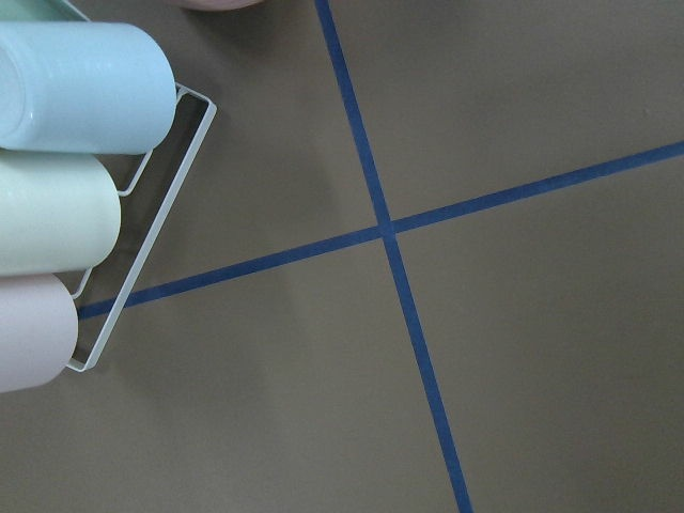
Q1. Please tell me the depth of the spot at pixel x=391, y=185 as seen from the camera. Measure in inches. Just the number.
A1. 14.6

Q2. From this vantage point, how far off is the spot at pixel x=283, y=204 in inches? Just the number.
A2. 14.7

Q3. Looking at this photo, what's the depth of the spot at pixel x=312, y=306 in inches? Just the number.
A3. 14.7

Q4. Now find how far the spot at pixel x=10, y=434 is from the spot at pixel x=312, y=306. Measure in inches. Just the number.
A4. 10.1

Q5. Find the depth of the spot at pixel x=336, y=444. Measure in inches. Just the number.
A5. 14.6

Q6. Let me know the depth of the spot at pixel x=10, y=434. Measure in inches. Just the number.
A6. 15.1

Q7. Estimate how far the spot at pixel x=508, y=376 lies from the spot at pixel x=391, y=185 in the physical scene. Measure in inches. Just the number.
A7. 6.5

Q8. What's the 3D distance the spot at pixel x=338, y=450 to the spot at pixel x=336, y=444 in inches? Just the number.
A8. 0.2

